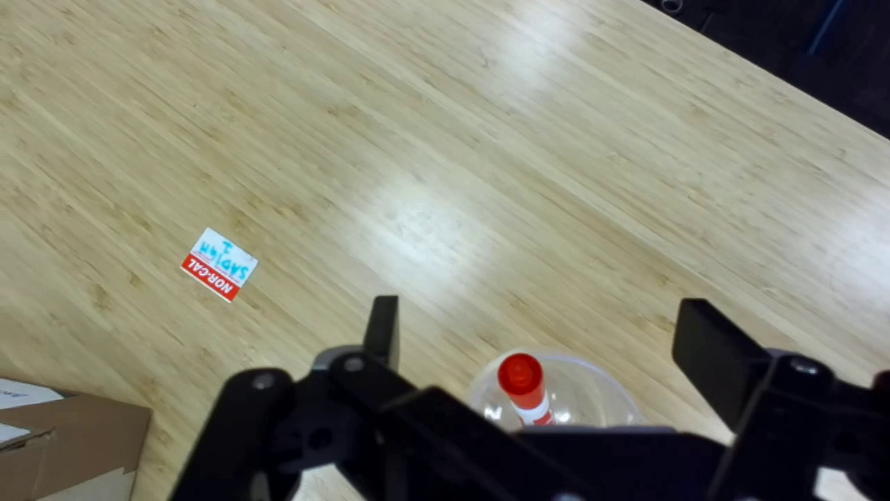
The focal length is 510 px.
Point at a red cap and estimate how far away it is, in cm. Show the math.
Pixel: (520, 374)
Opposite edges: (498, 383), (542, 379)
Span in pixels = sqrt((542 - 498)^2 + (383 - 379)^2) = 44 px
Real span: about 1.7 cm
Depth = focal length * real span / span in pixels = 510 * 1.7 / 44 = 19.7 cm
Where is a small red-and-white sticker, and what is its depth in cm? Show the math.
Pixel: (217, 263)
Opposite edges: (205, 285), (233, 244)
Span in pixels = sqrt((233 - 205)^2 + (285 - 244)^2) = 50 px
Real span: about 3.7 cm
Depth = focal length * real span / span in pixels = 510 * 3.7 / 50 = 37.7 cm
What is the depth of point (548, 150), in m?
0.369
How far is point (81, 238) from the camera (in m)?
0.399
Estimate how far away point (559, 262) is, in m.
0.356
